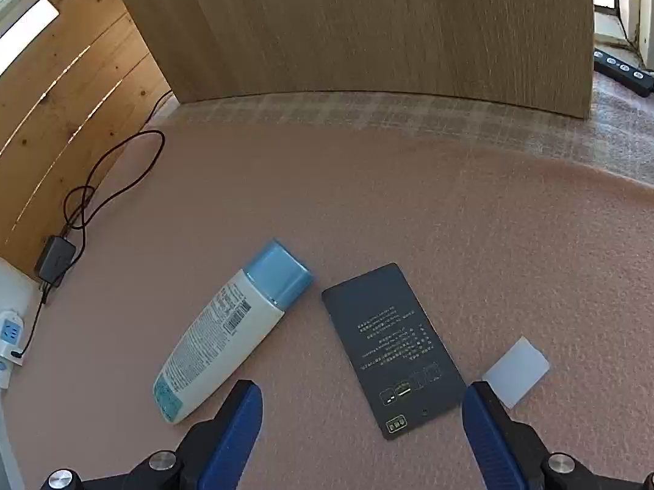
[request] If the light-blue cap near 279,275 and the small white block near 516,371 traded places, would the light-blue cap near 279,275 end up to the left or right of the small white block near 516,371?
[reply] right
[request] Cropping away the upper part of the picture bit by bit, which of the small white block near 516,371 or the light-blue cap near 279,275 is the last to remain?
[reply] the small white block
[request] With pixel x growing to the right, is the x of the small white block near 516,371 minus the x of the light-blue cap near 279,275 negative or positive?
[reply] positive
